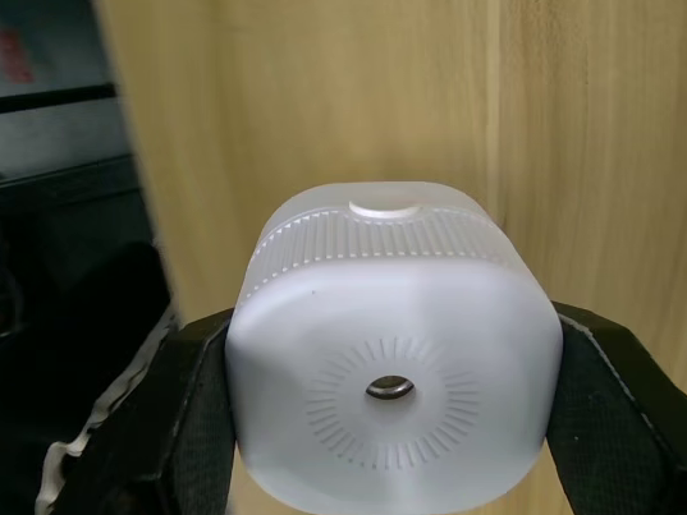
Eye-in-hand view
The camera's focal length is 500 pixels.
Q1. What distance is the spot at pixel [314, 40] from the camera at?
A1. Approx. 0.119 metres

Q2. Which has the larger distance to the camera, the spot at pixel [571, 334] or the spot at pixel [600, 157]?
A2. The spot at pixel [600, 157]

Q3. please estimate depth for the spot at pixel [161, 436]
A3. Approx. 0.061 metres

Q4. What's the z-distance of the spot at pixel [673, 47] from the camera?
A4. Approx. 0.120 metres

Q5. For my depth test, please say which of the spot at pixel [401, 500] and the spot at pixel [300, 143] is the farther object.
A5. The spot at pixel [300, 143]

